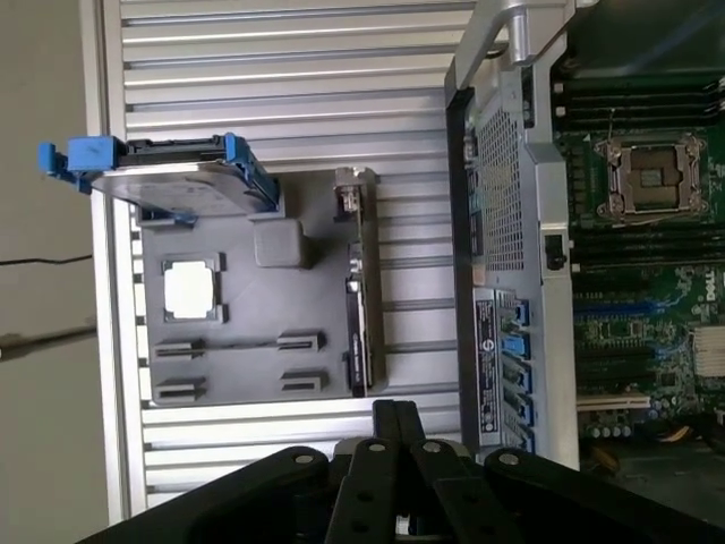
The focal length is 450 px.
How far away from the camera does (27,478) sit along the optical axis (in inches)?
48.34

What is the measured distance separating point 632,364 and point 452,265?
0.182 metres

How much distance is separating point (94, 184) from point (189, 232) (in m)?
0.128

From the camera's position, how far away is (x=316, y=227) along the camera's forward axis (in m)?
0.410

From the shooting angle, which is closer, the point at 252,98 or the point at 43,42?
the point at 252,98

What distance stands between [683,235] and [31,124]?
1532 mm

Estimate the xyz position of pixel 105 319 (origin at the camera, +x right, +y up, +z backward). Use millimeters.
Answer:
(-239, -39, -413)

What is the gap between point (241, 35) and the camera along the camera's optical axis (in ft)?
1.365

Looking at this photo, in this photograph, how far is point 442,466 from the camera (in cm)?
10.4

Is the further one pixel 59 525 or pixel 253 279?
pixel 59 525

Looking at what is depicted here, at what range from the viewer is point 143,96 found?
415 mm

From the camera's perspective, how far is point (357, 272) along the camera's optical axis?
34.5cm

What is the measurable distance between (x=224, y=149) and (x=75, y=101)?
128.6 centimetres

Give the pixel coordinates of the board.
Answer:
[646, 283]

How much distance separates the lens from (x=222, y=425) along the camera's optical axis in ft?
1.367

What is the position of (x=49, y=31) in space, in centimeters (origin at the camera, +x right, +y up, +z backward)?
(-87.9, 68.7, -124.1)

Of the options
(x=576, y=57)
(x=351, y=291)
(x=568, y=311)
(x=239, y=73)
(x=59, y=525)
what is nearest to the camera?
(x=568, y=311)

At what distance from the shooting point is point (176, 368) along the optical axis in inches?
16.06
